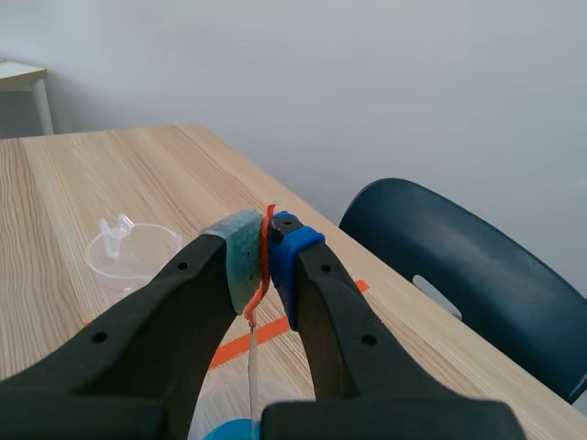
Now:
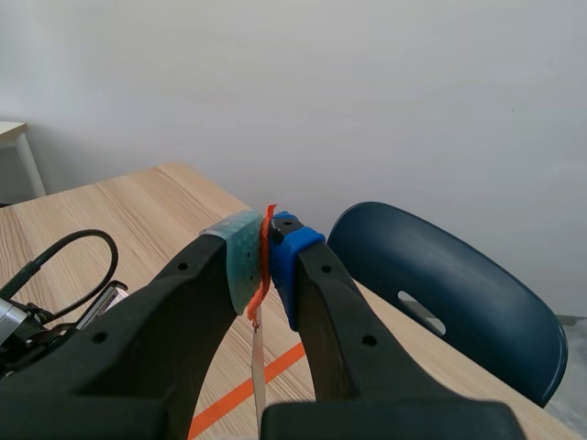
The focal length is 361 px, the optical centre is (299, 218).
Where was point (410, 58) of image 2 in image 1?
[447, 47]
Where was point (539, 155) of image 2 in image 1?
[566, 166]
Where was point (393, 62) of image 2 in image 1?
[430, 50]
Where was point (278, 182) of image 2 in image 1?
[293, 163]
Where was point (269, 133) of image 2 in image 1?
[292, 109]
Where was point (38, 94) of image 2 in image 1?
[62, 40]
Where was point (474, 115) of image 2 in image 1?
[505, 115]
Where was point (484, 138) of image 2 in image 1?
[512, 142]
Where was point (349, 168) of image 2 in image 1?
[369, 156]
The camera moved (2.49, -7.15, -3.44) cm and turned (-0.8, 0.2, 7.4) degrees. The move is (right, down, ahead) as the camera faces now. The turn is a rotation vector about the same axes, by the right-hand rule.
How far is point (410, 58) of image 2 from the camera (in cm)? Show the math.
Same point in image 1: (447, 47)
Lens distortion: small
Corrected for the turn = (447, 47) rotated by (0.8, -0.2, -7.4) degrees = (423, 23)
Disparity in y = 23 − 58 = -35 px
Pixels from centre = 23 − 218 = -195 px
Depth = (focal length × move down − pixels from centre × move ahead) ÷ disparity = (361 × (-7.15) − (-195) × (-3.44)) ÷ (-35) = (-2581.15 − 670.8) ÷ (-35) = -3251.95 ÷ (-35) = 92.9 cm
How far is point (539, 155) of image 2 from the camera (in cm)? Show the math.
Same point in image 1: (566, 166)
Lens distortion: small
Corrected for the turn = (566, 166) rotated by (0.8, -0.2, -7.4) degrees = (556, 127)
Disparity in y = 127 − 155 = -28 px
Pixels from centre = 127 − 218 = -91 px
Depth = (focal length × move down − pixels from centre × move ahead) ÷ disparity = (361 × (-7.15) − (-91) × (-3.44)) ÷ (-28) = (-2581.15 − 313.04) ÷ (-28) = -2894.19 ÷ (-28) = 103.4 cm
